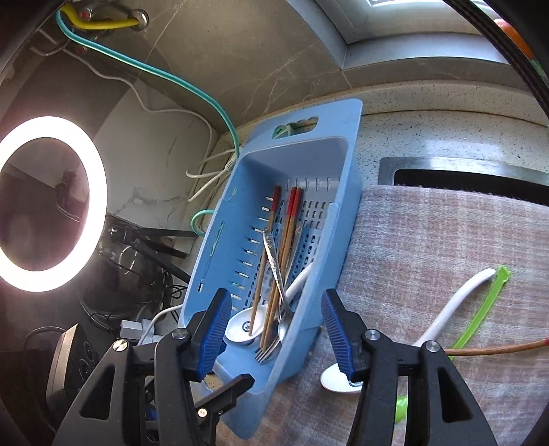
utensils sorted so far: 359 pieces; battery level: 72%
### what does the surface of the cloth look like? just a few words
woven, with a faint checked pattern

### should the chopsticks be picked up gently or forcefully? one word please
gently

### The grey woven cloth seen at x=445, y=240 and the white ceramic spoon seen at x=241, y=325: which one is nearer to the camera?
The grey woven cloth

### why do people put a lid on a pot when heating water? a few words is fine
to trap heat so it boils faster

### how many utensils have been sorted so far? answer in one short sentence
359 pieces have been sorted so far.

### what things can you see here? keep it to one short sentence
there's a blue basket with chopsticks, forks and spoons, a cloth with more utensils on it, a glowing ring light and some cables.

